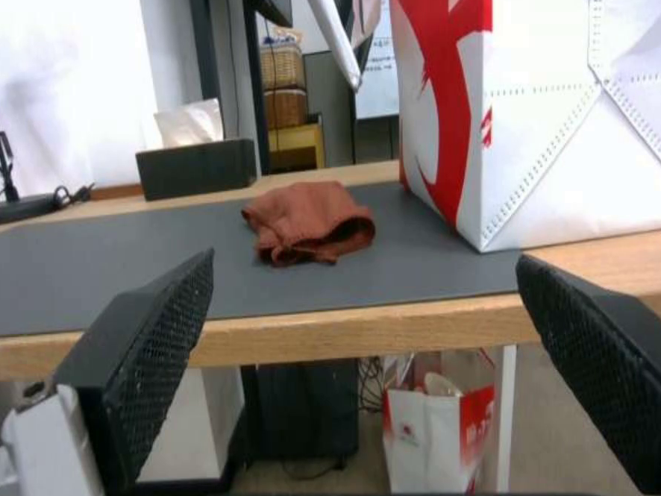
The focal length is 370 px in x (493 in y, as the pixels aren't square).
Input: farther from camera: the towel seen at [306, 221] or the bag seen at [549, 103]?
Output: the towel
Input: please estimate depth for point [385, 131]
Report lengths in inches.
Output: 103.9 inches
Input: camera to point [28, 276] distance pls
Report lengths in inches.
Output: 15.8 inches
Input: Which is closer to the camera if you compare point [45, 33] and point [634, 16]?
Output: point [634, 16]
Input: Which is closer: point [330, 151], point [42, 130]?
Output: point [42, 130]
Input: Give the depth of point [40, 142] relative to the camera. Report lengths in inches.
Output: 37.3 inches
